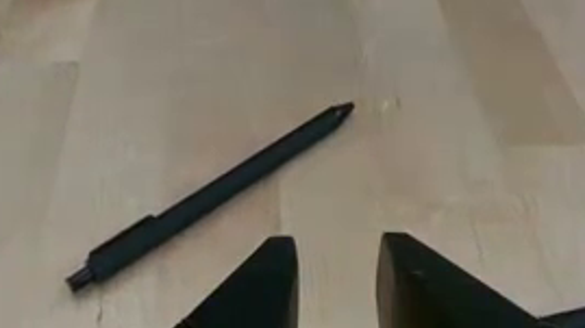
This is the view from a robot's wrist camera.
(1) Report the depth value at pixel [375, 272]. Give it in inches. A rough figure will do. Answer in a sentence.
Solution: Pixel [375, 272] is at a depth of 10 inches.
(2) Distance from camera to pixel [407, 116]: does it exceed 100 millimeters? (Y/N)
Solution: Y
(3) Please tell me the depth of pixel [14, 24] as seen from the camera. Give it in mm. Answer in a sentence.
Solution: The camera is separated from pixel [14, 24] by 360 millimeters.
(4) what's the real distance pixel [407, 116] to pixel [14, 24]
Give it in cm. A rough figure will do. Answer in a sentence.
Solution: Pixel [407, 116] and pixel [14, 24] are 21 centimeters apart.
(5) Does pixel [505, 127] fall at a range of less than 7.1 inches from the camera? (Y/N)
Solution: N
